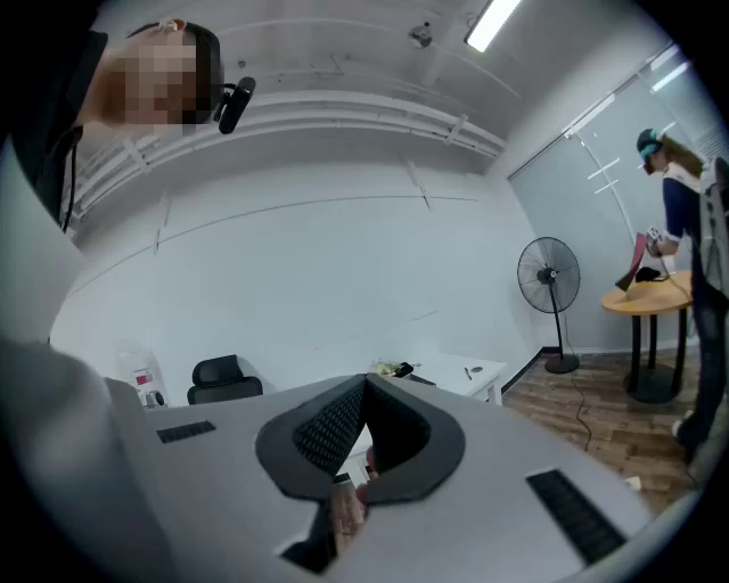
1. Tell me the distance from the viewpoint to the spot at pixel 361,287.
1.24 metres
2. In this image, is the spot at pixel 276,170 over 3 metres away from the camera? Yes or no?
no
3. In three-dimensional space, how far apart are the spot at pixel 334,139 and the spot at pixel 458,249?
1.78 metres
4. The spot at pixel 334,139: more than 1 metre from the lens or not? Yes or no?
yes
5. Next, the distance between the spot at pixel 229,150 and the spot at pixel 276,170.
0.69 metres
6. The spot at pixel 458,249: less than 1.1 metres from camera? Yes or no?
no
